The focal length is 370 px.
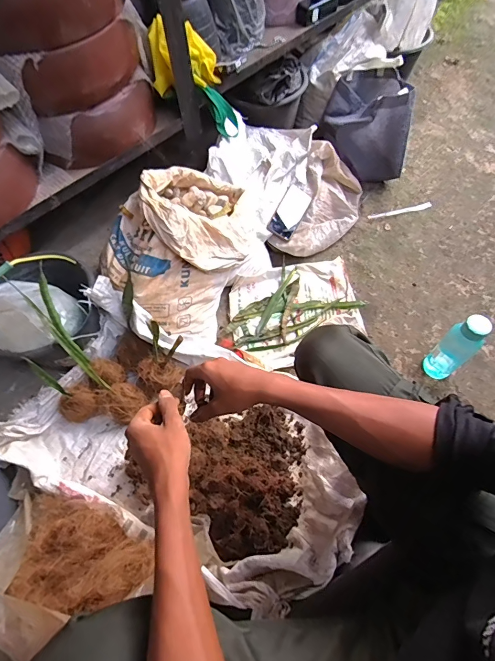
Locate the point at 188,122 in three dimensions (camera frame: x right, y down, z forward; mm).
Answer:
(-155, -541, 953)

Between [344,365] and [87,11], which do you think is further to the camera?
[87,11]

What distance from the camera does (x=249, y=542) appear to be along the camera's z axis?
2.360 ft

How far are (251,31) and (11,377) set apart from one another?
1160mm

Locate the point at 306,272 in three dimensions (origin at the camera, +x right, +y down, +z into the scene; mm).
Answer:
(170, -167, 1055)

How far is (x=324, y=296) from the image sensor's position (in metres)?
1.023

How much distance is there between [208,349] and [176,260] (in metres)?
0.226

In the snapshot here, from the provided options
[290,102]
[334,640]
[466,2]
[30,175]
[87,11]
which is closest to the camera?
[334,640]

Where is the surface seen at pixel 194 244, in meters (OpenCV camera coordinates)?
(-0.119, -0.193, 0.824)

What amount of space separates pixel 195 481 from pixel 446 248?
93.2 cm

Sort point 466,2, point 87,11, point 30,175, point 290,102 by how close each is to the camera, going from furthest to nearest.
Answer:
point 466,2, point 290,102, point 30,175, point 87,11

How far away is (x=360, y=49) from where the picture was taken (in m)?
1.164

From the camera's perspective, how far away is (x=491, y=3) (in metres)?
1.607

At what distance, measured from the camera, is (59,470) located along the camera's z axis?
2.729 ft

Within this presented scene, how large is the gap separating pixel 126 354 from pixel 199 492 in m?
0.363

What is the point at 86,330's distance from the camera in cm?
87.6

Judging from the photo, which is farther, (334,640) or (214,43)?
(214,43)

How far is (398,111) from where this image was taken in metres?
1.002

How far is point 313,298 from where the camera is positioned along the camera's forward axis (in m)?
1.029

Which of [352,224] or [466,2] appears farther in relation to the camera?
[466,2]

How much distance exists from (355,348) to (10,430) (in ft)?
2.468

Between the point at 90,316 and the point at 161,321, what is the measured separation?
17.5 centimetres

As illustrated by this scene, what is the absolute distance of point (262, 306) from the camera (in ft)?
3.322
